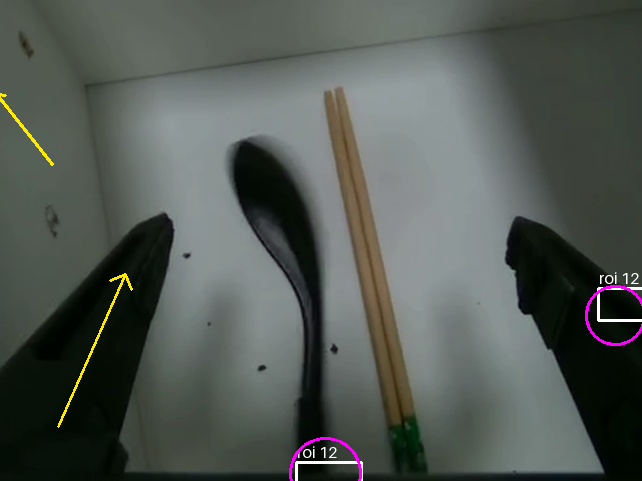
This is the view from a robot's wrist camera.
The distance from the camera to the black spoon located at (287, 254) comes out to 19.8cm.
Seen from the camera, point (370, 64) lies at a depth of 22.5cm.
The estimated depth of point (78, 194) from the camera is 16.7cm.
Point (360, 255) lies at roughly 20.0cm from the camera.
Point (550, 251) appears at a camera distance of 10.5cm.
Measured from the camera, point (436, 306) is 20.2cm away.
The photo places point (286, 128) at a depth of 21.3cm.
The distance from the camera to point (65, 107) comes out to 17.3cm.
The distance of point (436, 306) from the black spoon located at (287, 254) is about 7.3cm.
